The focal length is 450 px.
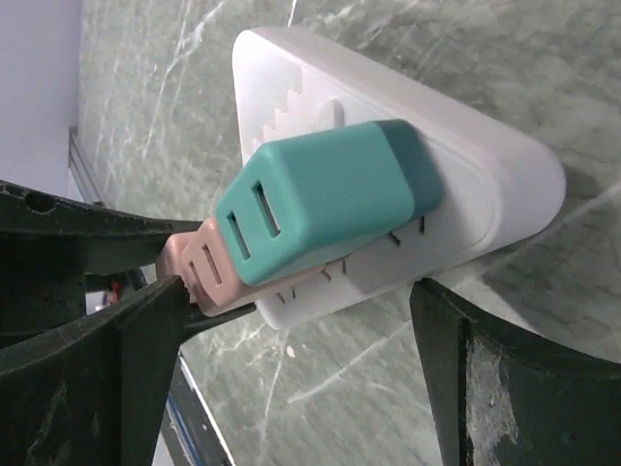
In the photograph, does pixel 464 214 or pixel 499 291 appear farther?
pixel 499 291

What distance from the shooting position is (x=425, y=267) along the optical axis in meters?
0.13

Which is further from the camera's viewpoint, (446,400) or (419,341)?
(419,341)

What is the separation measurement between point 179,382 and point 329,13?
0.34 metres

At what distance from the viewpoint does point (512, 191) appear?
0.341 feet

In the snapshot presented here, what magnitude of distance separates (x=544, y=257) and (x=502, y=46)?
70 mm

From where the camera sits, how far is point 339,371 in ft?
0.74

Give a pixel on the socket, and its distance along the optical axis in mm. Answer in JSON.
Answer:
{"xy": [486, 178], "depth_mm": 104}

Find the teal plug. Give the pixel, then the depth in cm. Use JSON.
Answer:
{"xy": [318, 200], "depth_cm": 10.0}

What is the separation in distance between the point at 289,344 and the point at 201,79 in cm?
19.8

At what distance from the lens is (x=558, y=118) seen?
13.3cm

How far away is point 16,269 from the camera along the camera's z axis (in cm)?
16.9

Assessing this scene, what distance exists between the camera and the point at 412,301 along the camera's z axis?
5.55 inches

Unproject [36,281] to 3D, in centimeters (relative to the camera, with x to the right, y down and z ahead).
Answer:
(-10.9, 1.9, 17.7)

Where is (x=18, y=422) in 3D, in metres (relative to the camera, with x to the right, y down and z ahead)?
(-0.044, 0.028, 0.067)

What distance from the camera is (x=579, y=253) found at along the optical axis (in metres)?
0.13

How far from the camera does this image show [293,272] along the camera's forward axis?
0.12 meters

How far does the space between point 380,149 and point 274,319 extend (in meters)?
0.12

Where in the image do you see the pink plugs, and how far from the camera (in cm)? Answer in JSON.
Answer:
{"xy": [199, 262], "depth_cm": 14.4}

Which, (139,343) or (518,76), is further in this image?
(518,76)
